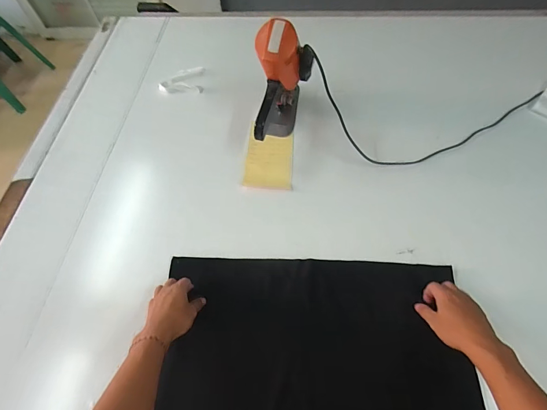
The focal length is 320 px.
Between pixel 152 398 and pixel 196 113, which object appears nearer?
pixel 152 398

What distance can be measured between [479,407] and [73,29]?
2635mm

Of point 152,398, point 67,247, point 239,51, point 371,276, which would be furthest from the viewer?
point 239,51

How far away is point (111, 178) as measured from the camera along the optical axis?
2.404 feet

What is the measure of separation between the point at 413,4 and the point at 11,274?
6.339ft

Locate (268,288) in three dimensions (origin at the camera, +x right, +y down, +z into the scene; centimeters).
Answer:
(-1.0, 15.3, 58.9)

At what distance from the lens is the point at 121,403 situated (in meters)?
0.34

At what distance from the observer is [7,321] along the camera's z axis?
0.58 meters

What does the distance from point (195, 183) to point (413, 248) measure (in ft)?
1.61

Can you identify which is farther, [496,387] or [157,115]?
[157,115]

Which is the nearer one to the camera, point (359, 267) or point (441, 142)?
point (359, 267)

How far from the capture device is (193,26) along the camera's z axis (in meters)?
0.97

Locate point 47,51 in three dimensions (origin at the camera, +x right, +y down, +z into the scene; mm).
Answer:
(-1419, -962, 2024)

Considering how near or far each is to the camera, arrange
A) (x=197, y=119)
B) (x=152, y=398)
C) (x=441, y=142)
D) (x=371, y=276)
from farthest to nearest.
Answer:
(x=197, y=119) → (x=441, y=142) → (x=371, y=276) → (x=152, y=398)

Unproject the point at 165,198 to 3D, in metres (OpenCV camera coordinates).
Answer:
(-0.245, -0.015, 0.734)

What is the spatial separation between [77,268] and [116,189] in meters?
0.18

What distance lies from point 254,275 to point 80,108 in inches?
25.42

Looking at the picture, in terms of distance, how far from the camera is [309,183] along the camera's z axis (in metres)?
0.73

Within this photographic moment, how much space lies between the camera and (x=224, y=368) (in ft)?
1.72

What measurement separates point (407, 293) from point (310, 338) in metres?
0.19

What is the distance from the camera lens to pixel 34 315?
0.60 meters

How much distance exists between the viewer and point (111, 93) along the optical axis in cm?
86.7

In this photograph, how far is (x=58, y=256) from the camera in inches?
25.58
